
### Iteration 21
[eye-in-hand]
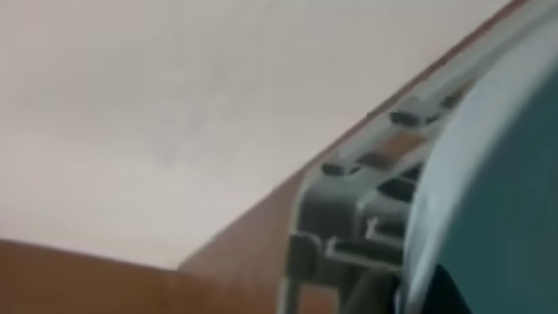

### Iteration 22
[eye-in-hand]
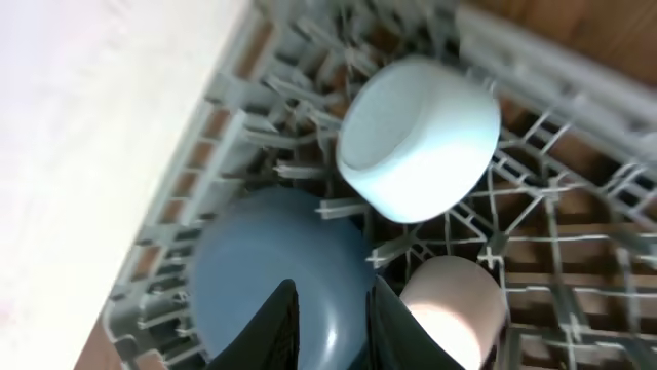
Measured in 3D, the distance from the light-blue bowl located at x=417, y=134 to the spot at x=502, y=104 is 0.117 meters.
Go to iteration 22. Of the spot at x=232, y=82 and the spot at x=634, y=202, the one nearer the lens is the spot at x=634, y=202.
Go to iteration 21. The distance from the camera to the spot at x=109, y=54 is 0.603 meters.
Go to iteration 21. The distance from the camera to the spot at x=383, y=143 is 0.360 meters.
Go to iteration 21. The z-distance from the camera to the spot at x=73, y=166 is 0.911 meters.
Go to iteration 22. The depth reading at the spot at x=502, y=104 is 0.267 meters.
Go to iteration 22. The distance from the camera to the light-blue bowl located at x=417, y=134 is 0.199 meters.
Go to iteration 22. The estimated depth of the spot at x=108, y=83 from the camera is 0.369 meters.
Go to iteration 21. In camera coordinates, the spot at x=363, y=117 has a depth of 0.637 meters.
